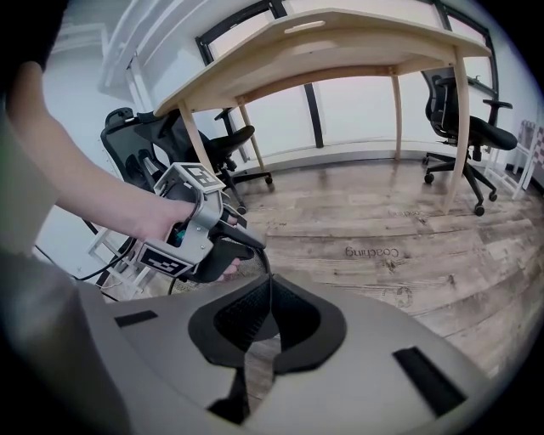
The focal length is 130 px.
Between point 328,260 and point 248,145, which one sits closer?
point 328,260

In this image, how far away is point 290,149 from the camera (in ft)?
4.410

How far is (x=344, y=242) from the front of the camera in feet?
1.530

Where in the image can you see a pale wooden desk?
[340, 43]

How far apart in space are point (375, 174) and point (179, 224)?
103.6 cm

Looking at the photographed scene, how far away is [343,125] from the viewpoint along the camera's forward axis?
1021 mm

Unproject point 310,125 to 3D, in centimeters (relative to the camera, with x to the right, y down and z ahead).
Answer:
(38.1, -91.6, 111.8)

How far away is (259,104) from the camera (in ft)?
3.591

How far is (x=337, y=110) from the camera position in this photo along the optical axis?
0.946 metres

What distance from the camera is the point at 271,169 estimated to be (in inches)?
48.45

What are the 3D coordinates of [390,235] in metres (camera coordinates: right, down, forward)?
(0.470, 0.080, 0.406)

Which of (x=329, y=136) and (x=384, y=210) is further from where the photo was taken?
(x=329, y=136)

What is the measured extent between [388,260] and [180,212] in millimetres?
582

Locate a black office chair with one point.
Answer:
[489, 133]

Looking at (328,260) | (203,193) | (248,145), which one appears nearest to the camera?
(203,193)

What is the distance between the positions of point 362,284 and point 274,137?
148.6 cm

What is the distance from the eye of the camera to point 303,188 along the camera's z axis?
845mm

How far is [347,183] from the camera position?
0.744m

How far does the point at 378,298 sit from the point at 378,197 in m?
0.512
